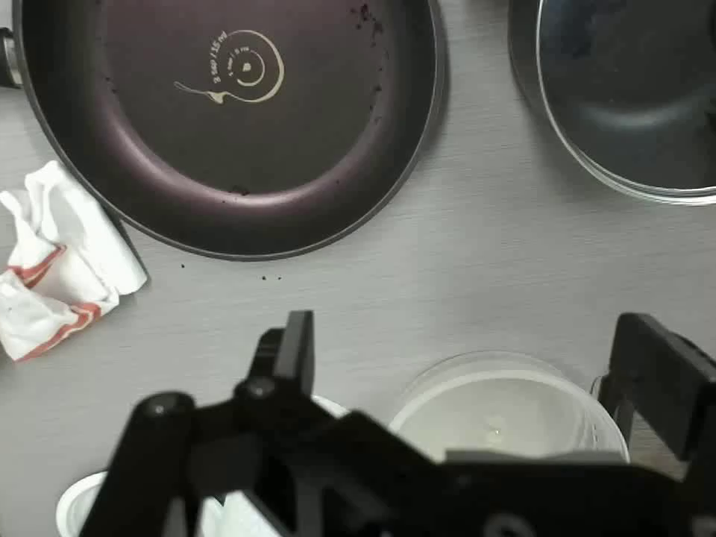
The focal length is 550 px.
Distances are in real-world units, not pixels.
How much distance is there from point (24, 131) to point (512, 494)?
1.738 feet

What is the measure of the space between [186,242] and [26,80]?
16.5 centimetres

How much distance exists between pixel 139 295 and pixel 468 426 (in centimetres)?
39.6

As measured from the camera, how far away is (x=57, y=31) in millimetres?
419

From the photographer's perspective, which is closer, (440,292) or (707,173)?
(707,173)

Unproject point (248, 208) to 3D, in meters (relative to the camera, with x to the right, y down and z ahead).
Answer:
(-0.101, -0.055, 0.503)

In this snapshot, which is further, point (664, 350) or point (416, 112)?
point (416, 112)

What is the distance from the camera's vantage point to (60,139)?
0.430 metres

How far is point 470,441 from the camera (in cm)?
65.3

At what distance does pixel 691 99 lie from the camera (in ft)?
1.519

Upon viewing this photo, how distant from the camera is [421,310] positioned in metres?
0.567

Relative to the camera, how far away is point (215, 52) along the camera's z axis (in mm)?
447

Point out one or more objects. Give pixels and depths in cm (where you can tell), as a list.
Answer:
- clear plastic tub [507,418]
- black pan [239,142]: 48.1 cm
- desk [493,253]: 53.6 cm

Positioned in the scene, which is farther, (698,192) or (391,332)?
(391,332)

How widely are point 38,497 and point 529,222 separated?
698 mm

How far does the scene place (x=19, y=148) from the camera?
19.04 inches

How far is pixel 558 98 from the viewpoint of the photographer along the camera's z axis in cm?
46.0

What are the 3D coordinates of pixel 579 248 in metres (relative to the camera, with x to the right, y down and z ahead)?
(0.216, -0.019, 0.534)
